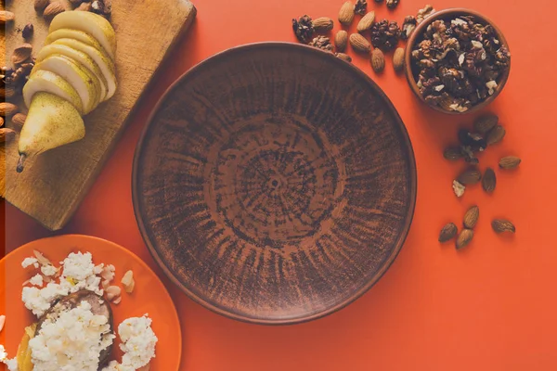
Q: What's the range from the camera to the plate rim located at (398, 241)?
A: Around 0.745 meters
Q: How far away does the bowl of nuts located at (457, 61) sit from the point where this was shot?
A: Around 0.726 meters
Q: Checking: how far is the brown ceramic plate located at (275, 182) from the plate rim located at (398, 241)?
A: Around 0.134 meters
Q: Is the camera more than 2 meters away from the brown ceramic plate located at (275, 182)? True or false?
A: False
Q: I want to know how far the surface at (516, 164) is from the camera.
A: Around 0.782 meters
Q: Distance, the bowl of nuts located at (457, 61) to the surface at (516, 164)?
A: Around 0.132 meters
